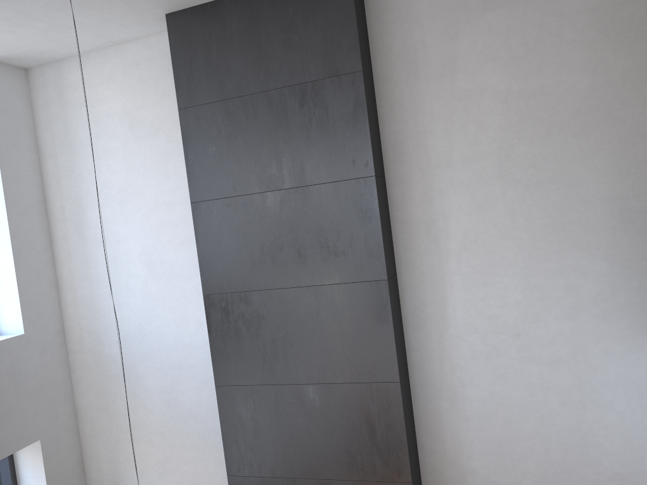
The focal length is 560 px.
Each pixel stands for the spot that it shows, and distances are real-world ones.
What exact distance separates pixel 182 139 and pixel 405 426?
2734mm

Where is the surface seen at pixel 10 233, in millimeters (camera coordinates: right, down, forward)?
(-2722, -80, 4872)

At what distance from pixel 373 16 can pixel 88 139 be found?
109 inches

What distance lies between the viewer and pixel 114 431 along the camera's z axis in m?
5.23

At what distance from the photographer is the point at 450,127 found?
4032 millimetres

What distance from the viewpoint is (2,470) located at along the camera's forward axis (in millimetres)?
5035

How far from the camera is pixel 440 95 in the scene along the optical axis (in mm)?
4038

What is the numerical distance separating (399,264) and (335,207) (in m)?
0.68

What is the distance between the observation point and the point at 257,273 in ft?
14.0

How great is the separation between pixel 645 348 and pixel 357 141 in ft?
7.84

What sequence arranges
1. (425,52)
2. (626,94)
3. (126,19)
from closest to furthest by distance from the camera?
(626,94) → (425,52) → (126,19)

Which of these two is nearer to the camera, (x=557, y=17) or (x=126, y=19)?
(x=557, y=17)

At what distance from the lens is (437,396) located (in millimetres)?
4216

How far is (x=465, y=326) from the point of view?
4.11 m

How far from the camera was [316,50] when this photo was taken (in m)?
3.98

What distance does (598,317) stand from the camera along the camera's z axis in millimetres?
3817

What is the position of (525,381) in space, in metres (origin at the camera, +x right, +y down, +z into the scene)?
(1.44, 0.99, 4.00)

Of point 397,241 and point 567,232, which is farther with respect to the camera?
point 397,241

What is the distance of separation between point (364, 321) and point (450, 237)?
0.88 metres

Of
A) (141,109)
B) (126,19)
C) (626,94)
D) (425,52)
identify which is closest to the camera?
(626,94)

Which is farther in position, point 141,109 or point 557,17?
point 141,109

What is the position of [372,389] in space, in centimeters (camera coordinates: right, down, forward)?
(35, 106, 404)

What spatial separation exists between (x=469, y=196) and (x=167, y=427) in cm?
331
